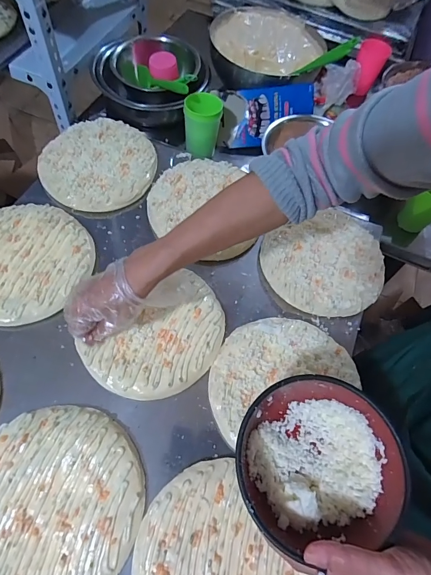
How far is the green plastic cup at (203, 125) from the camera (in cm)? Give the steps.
Endpoints: (204, 92), (199, 158)
Real size: about 14.0 cm
Size in pixels = sqrt((204 - 199)^2 + (158 - 92)^2) = 66 px
Focal length: about 340 px
Depth = focal length * real size / size in pixels = 340 * 14.0 / 66 = 72.1 cm
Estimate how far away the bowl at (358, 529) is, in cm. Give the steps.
Endpoints: (312, 374), (312, 574)
Real size: about 18.5 cm
Size in pixels = 574 - 374 = 200 px
Depth = focal length * real size / size in pixels = 340 * 18.5 / 200 = 31.4 cm
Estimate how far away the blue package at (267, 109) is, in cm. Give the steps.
Endpoints: (222, 121), (313, 112)
Real size: about 20.2 cm
Size in pixels = sqrt((313 - 222)^2 + (121 - 112)^2) = 91 px
Depth = focal length * real size / size in pixels = 340 * 20.2 / 91 = 75.5 cm
